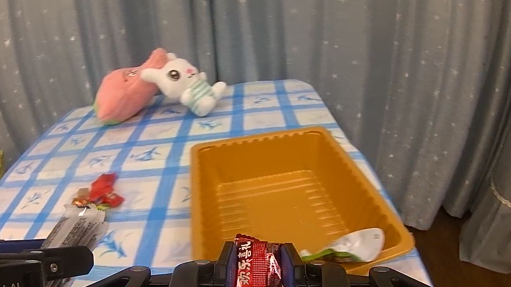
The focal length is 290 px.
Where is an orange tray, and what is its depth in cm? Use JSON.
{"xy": [294, 187], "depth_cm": 43.7}
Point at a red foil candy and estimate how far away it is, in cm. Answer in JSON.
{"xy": [258, 282], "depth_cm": 11.6}
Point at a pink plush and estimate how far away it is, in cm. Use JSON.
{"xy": [123, 93], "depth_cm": 61.3}
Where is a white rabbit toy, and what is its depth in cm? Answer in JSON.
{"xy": [177, 79], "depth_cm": 59.5}
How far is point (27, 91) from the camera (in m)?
0.794
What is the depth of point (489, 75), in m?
0.850
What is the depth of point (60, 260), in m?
0.117
